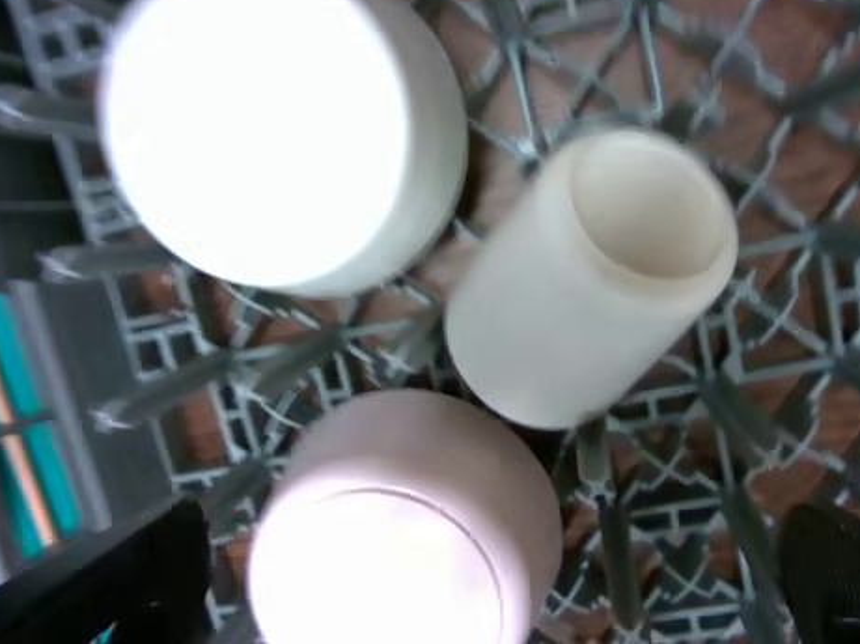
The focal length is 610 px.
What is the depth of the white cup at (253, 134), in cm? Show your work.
True size ≈ 11.2 cm
Opposite edges: (101, 134), (465, 134)
Size in pixels = 465 - 101 = 364 px
Distance from the camera = focal length * true size / size in pixels = 610 * 11.2 / 364 = 18.8 cm
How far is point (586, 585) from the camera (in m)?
0.262
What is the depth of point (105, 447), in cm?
25.3
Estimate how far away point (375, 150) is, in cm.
17.4
